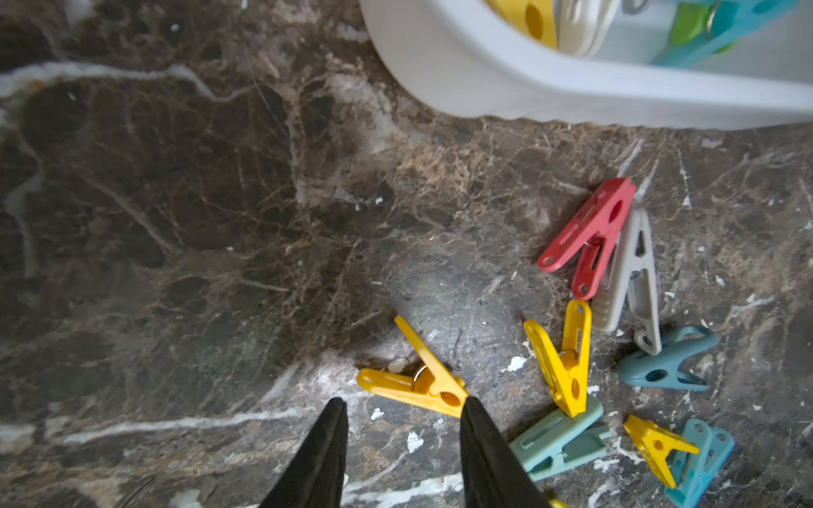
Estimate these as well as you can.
Query: I'm aiming for the yellow clothespin at (433, 390): left or right from here?
Result: right
Query: fingertips to the yellow peg at (563, 365), forward component along the gripper's pointing direction only?
Result: about 3.9 cm
Query: Tell me if the red peg at (591, 230) is further right than the fingers. Return a boolean.
Result: true
Query: Could you tell me how far to the left or right the yellow peg at (563, 365) is from the fingers?
Result: 7.9 cm to the right
Query: What's the approach-axis offset to the yellow clothespin at (433, 390) from the fingertips?
Result: about 2.2 cm
